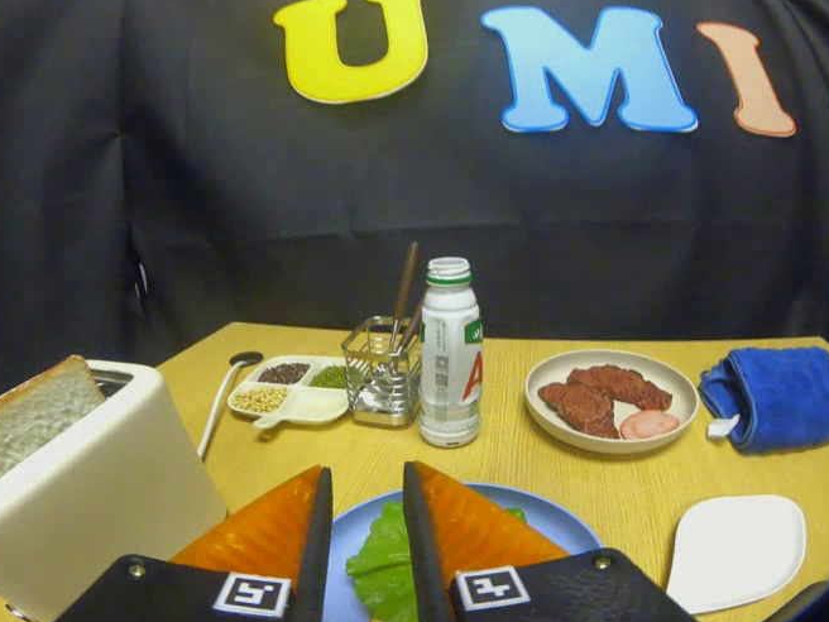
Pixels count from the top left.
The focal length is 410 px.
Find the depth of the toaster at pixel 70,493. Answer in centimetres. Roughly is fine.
14 centimetres

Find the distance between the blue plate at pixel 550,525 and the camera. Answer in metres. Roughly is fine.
0.24 metres

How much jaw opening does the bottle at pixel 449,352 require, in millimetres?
54 millimetres

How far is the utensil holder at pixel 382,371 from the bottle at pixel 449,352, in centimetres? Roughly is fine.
11 centimetres

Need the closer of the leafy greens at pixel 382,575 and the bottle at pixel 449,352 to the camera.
the leafy greens

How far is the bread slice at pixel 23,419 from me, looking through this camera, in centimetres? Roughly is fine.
15 centimetres

